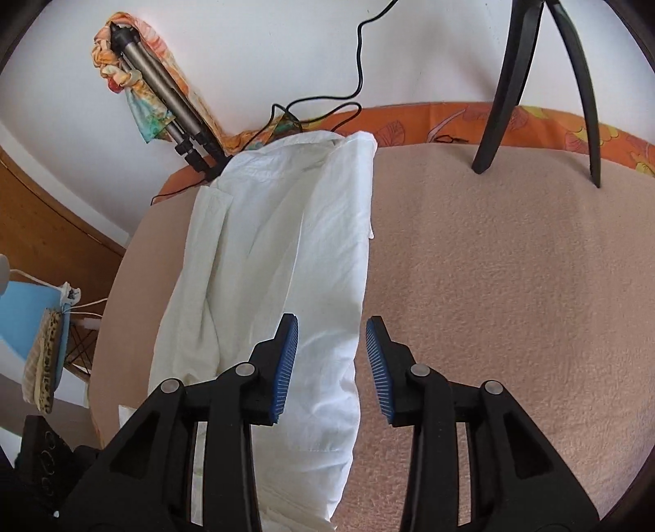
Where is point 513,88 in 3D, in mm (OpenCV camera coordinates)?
(125, -116, 106)

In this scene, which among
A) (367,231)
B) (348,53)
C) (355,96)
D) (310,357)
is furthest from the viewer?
(355,96)

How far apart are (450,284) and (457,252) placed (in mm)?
22

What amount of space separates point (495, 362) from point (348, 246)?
0.355 ft

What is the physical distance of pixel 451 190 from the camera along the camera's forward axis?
0.172m

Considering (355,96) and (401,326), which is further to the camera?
(355,96)

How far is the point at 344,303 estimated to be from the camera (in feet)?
0.422

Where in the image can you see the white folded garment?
[286,254]

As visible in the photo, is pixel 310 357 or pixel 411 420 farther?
pixel 310 357

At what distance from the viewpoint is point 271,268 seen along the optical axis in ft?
0.628

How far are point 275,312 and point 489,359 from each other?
0.430 ft

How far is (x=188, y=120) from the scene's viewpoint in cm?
27.9

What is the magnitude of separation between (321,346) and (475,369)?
0.287 ft

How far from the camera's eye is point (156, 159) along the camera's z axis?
465 millimetres

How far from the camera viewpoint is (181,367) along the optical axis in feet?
0.598

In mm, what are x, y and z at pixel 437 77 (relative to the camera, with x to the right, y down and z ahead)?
(119, -198, 204)

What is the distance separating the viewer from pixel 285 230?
20.3 centimetres

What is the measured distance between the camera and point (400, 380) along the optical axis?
0.240 ft
